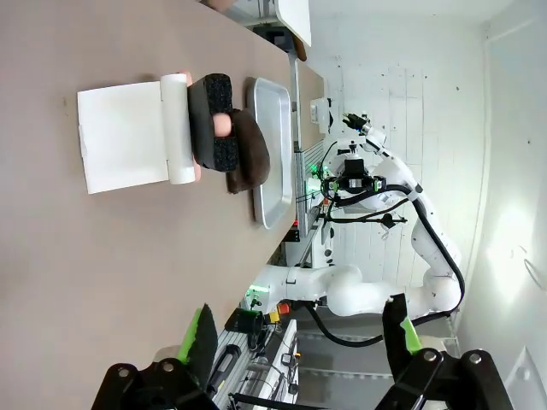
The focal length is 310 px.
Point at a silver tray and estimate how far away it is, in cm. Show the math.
Location: (268, 100)
Endpoints: (267, 81), (276, 222)
Size in pixels = √((276 − 267)² + (222 − 81)²) = 141 px
Actual size ≈ 36.5 cm
Depth = focal length × actual size ÷ size in pixels = 310 × 36.5 ÷ 141 = 80.2 cm
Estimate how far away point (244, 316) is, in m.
0.921
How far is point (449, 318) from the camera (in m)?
3.869
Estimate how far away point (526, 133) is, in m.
2.110
